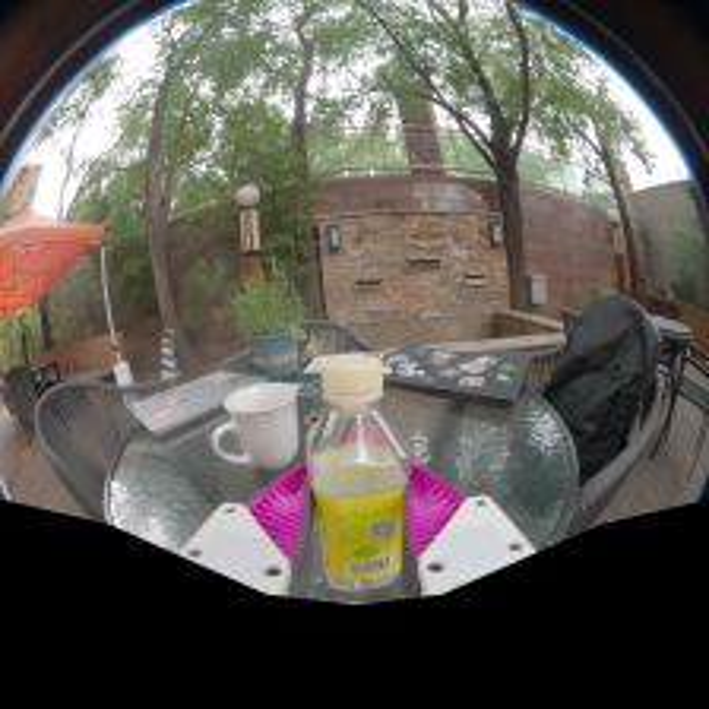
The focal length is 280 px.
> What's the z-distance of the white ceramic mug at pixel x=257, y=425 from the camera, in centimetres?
I'd say 29 centimetres.
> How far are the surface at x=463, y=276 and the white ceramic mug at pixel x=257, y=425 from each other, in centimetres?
Straight line: 378 centimetres.
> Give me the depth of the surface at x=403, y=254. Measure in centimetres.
Its depth is about 344 centimetres.
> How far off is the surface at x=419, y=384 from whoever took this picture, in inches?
It's 20 inches away.
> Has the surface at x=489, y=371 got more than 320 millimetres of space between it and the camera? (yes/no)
yes
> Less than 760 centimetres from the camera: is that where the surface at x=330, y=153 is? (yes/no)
yes
